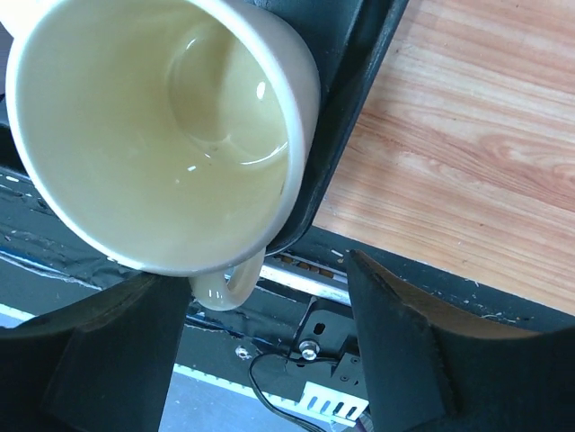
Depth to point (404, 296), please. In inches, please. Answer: 3.7
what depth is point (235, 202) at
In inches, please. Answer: 5.5
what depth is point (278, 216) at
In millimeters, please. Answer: 94
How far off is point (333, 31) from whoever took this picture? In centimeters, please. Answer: 15.6
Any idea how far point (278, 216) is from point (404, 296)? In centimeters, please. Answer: 4.1
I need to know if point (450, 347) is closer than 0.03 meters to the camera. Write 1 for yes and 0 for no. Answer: 0
